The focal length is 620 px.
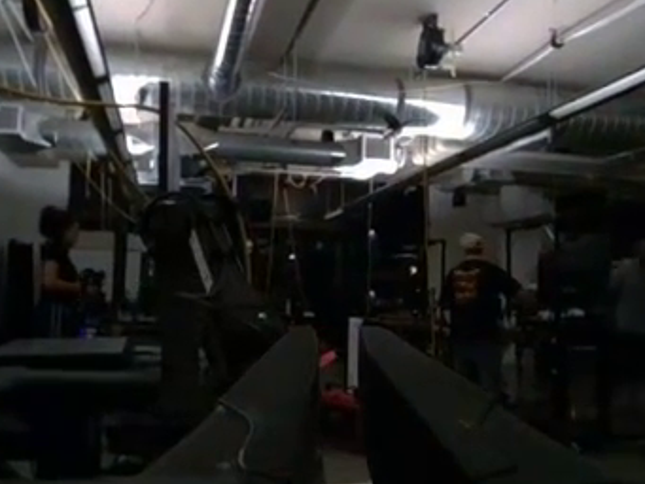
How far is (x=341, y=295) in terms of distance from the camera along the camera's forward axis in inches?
217.78

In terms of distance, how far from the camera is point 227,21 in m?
3.709

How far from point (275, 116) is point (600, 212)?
2.984 meters

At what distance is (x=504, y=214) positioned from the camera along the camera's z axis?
5665 mm

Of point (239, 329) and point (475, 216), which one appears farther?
point (475, 216)

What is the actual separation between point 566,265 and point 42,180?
441.2 cm

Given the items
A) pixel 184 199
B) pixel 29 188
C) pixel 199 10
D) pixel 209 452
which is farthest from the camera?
pixel 29 188

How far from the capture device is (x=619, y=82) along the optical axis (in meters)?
3.443

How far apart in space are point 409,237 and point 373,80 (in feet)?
5.066

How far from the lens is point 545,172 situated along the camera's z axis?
5703 mm

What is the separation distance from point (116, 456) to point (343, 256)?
184.99 inches

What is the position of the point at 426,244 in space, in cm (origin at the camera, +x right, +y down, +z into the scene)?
(92.2, 2.8, 562.3)

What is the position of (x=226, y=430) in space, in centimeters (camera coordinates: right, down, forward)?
(-1.1, 2.1, 6.7)

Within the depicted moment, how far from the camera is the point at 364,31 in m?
4.218

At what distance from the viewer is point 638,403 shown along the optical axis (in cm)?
486.1

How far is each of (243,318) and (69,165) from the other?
5203 millimetres

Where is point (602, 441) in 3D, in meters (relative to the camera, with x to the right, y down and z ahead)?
(2.056, 1.477, 4.648)

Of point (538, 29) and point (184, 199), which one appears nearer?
point (184, 199)

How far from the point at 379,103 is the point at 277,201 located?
147.2 cm

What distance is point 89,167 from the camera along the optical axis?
5.313 m

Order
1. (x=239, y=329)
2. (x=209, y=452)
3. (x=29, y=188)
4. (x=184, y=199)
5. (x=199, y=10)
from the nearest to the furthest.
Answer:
1. (x=209, y=452)
2. (x=239, y=329)
3. (x=184, y=199)
4. (x=199, y=10)
5. (x=29, y=188)

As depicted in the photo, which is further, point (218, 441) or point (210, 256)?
point (210, 256)

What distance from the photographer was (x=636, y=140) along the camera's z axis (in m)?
5.211
